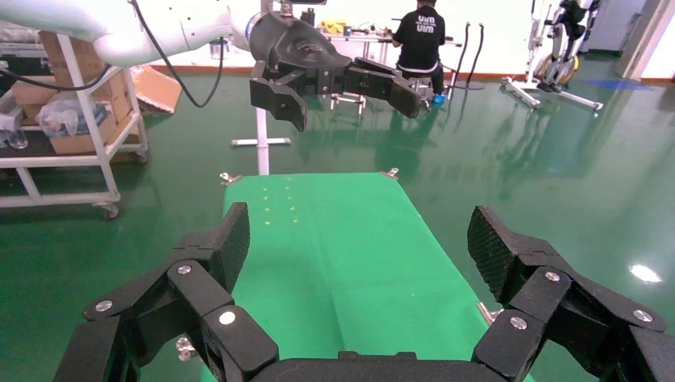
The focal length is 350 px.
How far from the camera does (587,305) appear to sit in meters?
0.095

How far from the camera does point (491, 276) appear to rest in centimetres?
12.9

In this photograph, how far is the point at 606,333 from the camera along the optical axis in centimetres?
8.8

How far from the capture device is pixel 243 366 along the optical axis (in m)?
0.070

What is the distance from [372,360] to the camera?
2.78 inches

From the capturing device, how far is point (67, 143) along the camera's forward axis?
5.049 ft

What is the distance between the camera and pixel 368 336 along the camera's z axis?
733mm

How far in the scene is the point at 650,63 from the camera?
3682 millimetres
